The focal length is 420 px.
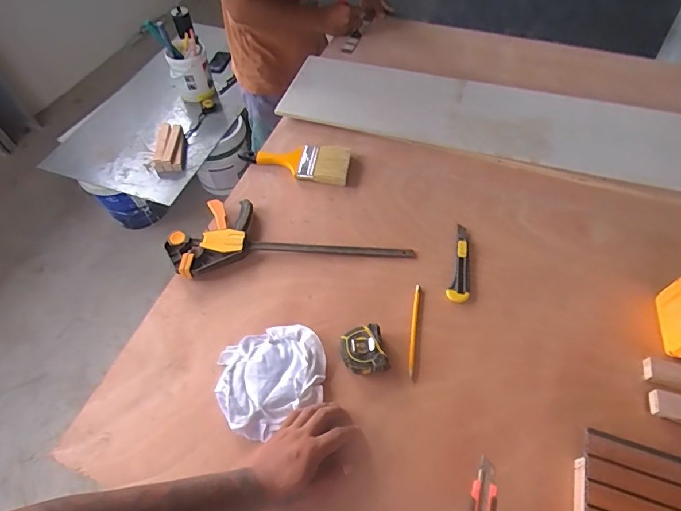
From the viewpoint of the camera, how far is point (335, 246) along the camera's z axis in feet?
2.590

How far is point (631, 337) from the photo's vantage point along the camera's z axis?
68.5cm

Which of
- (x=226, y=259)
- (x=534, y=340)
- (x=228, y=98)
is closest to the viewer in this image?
(x=534, y=340)

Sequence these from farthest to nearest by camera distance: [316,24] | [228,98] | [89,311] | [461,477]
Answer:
1. [228,98]
2. [89,311]
3. [316,24]
4. [461,477]

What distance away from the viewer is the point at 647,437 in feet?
1.964

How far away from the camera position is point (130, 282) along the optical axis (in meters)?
1.824

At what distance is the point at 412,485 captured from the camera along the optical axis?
0.574 meters

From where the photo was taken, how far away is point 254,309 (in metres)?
0.732

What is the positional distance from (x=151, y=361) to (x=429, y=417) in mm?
448

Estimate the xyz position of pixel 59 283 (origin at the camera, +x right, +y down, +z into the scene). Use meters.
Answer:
(-1.206, 0.122, 1.794)

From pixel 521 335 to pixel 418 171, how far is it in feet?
1.312

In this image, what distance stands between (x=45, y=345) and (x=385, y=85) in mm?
1656

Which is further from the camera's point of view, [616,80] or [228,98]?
[228,98]

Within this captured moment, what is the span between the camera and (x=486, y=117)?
3.183ft

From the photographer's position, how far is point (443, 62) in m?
1.205

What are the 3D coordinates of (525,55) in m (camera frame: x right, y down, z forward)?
(0.508, -0.549, 1.150)

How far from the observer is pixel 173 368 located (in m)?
0.676

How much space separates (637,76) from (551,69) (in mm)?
200

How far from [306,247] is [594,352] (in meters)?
0.519

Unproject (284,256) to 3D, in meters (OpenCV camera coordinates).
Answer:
(-0.106, 0.003, 0.789)

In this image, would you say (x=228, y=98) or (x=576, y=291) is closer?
(x=576, y=291)

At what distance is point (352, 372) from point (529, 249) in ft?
1.333

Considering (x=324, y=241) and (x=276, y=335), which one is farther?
(x=324, y=241)
